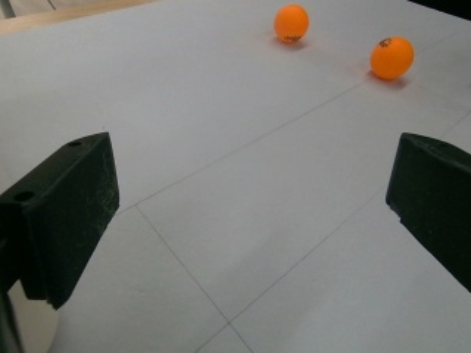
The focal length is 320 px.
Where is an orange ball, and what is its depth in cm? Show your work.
Location: (393, 50)
Edge pixels: (378, 44), (405, 71)
Size in pixels = √((405 − 378)² + (71 − 44)²) = 38 px
Real size ≈ 3.8 cm
Distance = focal length × real size ÷ size in pixels = 320 × 3.8 ÷ 38 = 32.0 cm
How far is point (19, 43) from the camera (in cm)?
33.9
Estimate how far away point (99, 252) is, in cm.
17.7
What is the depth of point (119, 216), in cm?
19.4
